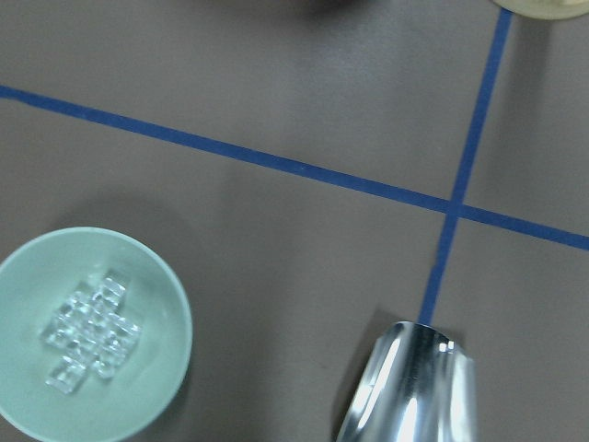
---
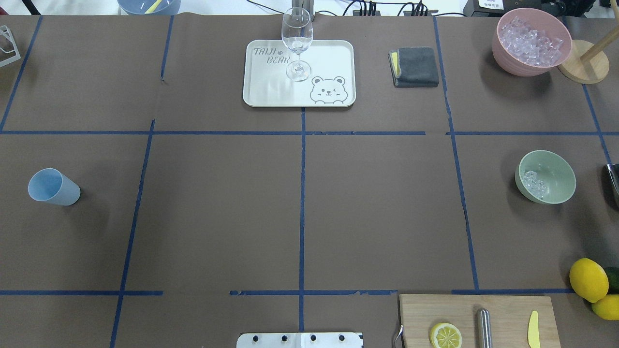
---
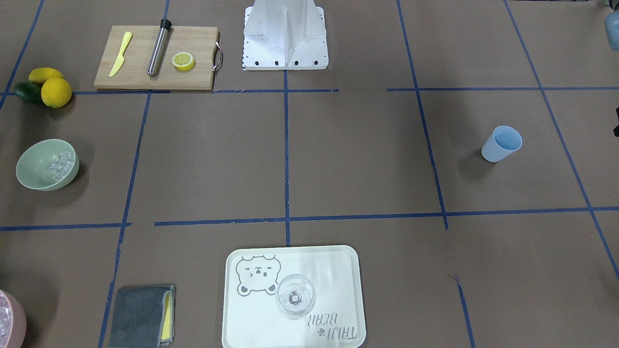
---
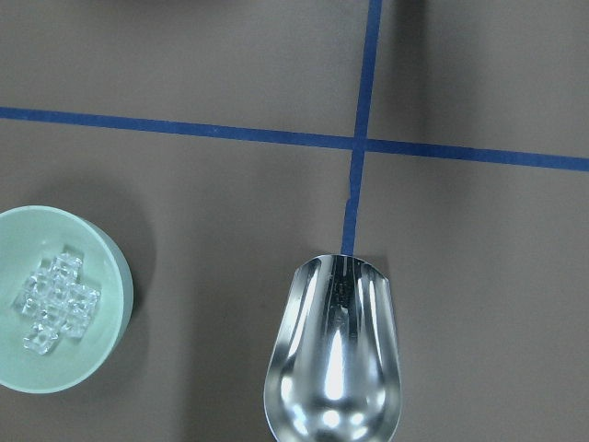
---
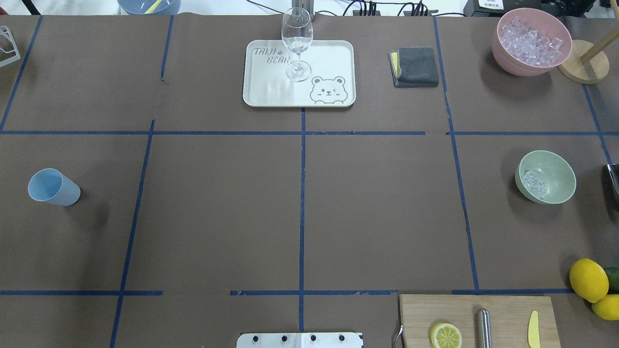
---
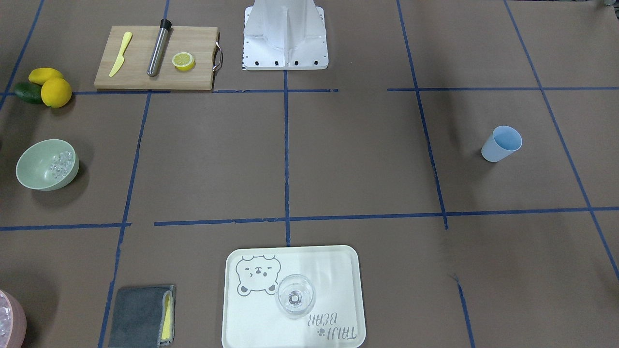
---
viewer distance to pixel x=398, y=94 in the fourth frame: 33.9 cm
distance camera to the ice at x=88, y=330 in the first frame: 31.1 cm
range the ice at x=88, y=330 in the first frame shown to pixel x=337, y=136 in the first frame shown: 23.3 cm
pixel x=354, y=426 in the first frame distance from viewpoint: 28.8 cm
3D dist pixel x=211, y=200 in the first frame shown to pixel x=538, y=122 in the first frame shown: 25.5 cm
